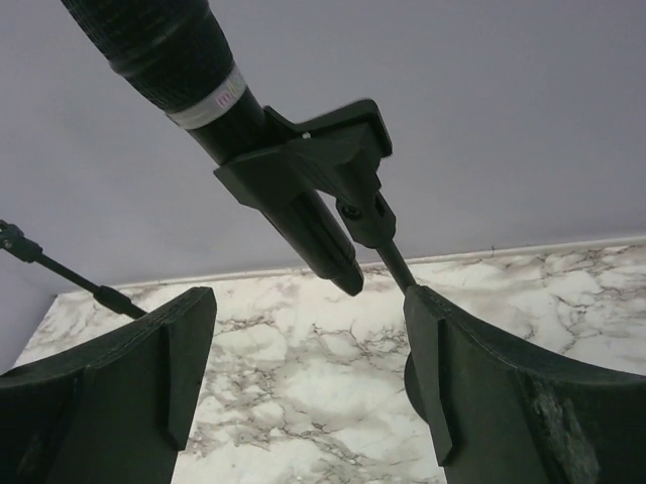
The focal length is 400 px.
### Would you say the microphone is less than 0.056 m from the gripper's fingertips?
no

